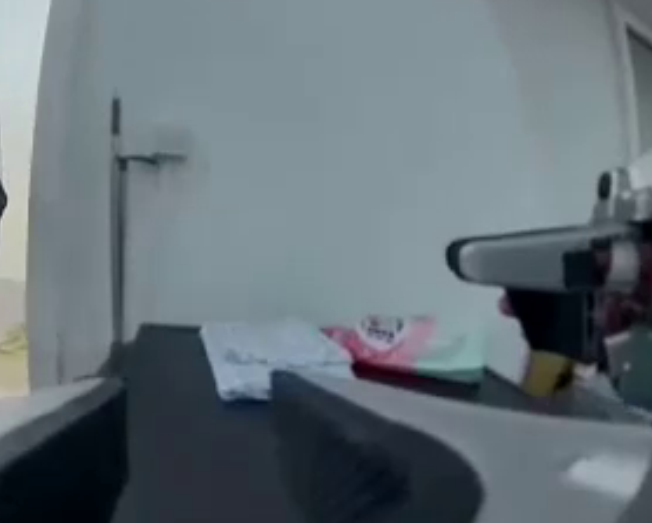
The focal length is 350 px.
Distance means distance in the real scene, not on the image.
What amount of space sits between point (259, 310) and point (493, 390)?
0.594 metres

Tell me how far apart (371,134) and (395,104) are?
0.399 ft

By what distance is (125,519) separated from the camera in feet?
0.745

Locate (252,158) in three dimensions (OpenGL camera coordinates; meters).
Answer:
(-0.179, 0.263, -0.871)

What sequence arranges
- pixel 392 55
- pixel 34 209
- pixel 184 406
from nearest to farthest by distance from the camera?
1. pixel 184 406
2. pixel 34 209
3. pixel 392 55

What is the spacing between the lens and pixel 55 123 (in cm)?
64.1

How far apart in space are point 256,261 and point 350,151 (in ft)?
1.288

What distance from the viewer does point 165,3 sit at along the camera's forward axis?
702mm

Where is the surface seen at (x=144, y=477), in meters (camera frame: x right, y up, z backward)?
(-0.148, -0.207, -0.277)

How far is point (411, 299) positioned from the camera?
1132 millimetres

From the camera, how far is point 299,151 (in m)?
0.915

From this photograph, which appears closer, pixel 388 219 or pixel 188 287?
pixel 188 287

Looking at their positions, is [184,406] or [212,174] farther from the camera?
[212,174]

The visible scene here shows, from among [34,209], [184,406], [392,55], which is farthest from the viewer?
[392,55]

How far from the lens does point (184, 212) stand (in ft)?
2.732

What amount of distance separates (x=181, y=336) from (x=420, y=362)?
1.286 feet

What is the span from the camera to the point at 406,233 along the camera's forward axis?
1.082 meters

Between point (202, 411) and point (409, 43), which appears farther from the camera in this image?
point (409, 43)

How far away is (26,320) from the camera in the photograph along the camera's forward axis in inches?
27.41

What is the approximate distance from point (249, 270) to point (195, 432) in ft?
1.948

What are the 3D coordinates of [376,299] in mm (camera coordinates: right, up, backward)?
(146, -108, -1084)

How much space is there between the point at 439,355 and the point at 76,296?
0.813 meters

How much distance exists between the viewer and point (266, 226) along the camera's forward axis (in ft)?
3.017
